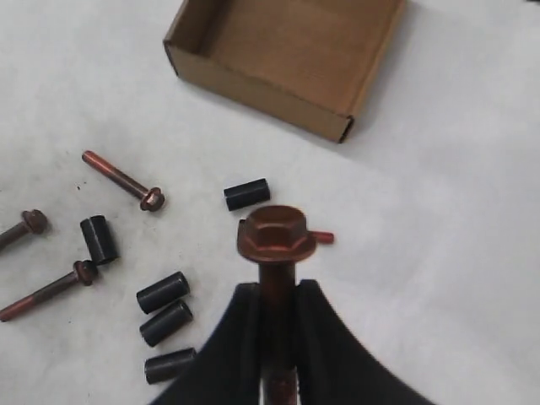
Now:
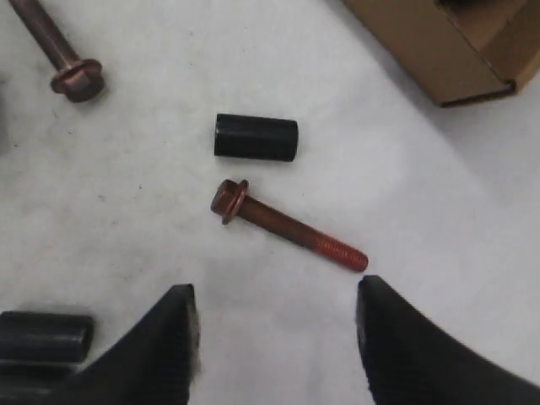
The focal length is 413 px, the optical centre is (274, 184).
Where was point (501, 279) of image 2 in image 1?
[453, 248]
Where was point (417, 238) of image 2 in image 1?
[383, 234]
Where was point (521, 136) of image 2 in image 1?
[431, 147]
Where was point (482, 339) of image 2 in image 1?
[455, 295]
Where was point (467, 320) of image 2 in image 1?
[439, 283]
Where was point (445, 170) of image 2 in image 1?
[388, 183]
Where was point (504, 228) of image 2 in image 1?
[442, 211]
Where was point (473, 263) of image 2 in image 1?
[429, 241]
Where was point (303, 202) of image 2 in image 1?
hidden
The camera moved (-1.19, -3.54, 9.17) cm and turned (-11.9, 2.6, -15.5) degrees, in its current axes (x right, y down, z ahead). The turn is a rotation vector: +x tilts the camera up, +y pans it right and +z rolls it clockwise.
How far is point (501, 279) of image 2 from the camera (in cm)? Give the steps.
Match in image 1: (453, 248)
Lens distortion: small
Without the rotation = (453, 248) rotated by (11.9, -2.6, 15.5) degrees = (417, 204)
Parallax in x = 417 - 501 = -84 px
Pixels from centre = 417 - 274 = 143 px
Depth = (focal length * move right - pixels from centre * move ahead) / parallax = (413 * (-1.19) - 143 * 9.17) / (-84) = (-491.47 - 1311.31) / (-84) = -1802.78 / (-84) = 21.5 cm
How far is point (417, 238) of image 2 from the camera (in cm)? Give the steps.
Match in image 1: (383, 234)
Lens distortion: small
Without the rotation = (383, 234) rotated by (11.9, -2.6, 15.5) degrees = (357, 173)
Parallax in y = 173 - 238 = -65 px
Pixels from centre = 173 - 184 = -11 px
Depth = (focal length * move down - pixels from centre * move ahead) / parallax = (413 * (-3.54) - (-11) * 9.17) / (-65) = (-1462.02 - (-100.87)) / (-65) = -1361.15 / (-65) = 20.9 cm
